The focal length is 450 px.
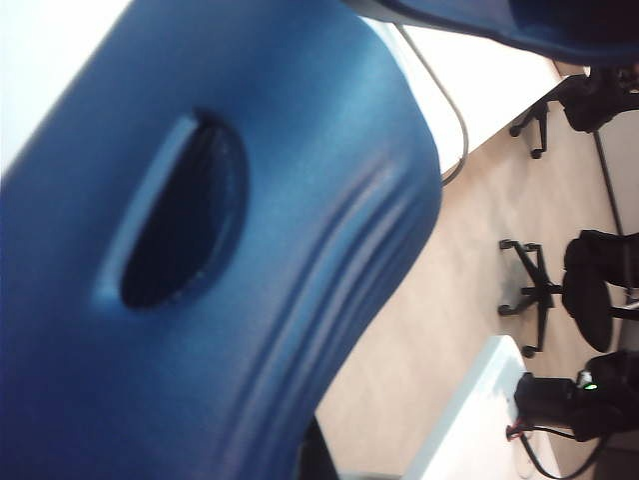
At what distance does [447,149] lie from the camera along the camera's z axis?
550 millimetres

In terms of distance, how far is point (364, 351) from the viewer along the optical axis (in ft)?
5.522

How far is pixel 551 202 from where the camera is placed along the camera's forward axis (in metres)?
3.592

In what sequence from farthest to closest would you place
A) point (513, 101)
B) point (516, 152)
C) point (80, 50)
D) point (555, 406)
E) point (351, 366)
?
point (516, 152) → point (351, 366) → point (513, 101) → point (555, 406) → point (80, 50)

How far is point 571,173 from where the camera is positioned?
4140 millimetres

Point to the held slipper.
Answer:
(251, 259)

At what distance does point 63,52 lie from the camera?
23.2 cm

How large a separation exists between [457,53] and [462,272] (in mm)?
1873

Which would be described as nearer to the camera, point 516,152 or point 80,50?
point 80,50

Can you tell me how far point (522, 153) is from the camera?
3226 millimetres

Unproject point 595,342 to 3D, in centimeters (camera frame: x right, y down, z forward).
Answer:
(145.3, 55.0, 247.6)

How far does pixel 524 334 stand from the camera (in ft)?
9.476

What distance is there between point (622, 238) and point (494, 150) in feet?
2.848

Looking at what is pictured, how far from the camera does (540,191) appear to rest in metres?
3.424

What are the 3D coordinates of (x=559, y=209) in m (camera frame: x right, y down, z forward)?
(1.898, -0.261, 3.735)

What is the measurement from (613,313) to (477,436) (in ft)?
8.862

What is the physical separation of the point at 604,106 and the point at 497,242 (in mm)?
1044

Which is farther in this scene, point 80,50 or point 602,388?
point 602,388
